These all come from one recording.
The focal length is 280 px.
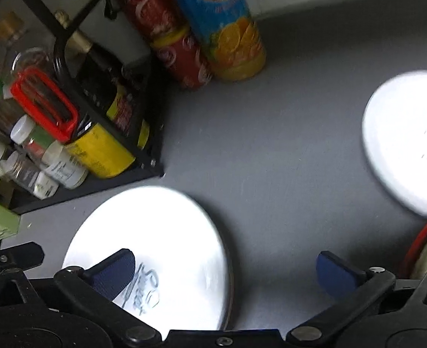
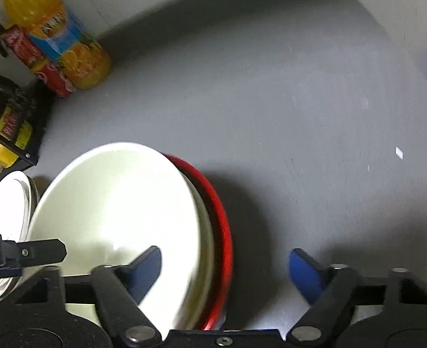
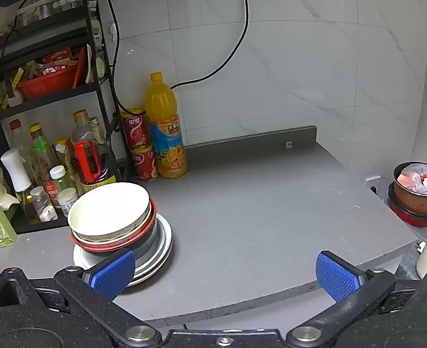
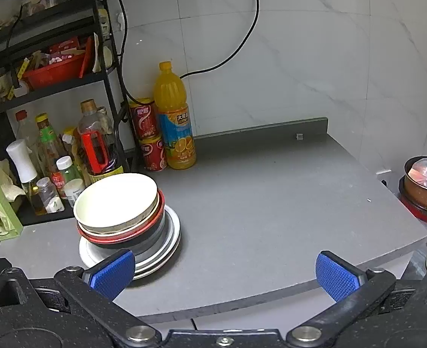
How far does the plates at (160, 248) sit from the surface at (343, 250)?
Around 12.8 in.
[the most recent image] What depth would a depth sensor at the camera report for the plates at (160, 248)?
Around 18.2 in.
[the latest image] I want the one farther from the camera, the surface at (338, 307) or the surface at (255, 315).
The surface at (255, 315).
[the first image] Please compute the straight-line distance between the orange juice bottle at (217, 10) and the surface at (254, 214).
Around 9.0 in.
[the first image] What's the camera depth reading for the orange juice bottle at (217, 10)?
Around 11.0 in.
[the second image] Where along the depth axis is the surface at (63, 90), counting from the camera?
Around 18.5 in.
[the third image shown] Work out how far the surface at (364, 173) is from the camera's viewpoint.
Around 40.2 in.
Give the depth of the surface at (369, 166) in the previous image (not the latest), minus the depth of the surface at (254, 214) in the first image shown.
29.1 in.
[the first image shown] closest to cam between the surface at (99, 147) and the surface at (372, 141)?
The surface at (372, 141).
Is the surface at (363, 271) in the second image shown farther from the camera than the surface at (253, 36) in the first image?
No.
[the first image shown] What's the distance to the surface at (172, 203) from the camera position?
Around 10.6 in.
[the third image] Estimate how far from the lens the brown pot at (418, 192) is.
Around 30.0 in.
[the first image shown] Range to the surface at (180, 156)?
Around 13.7 in.
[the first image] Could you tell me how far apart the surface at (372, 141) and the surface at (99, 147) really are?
Around 11.2 in.
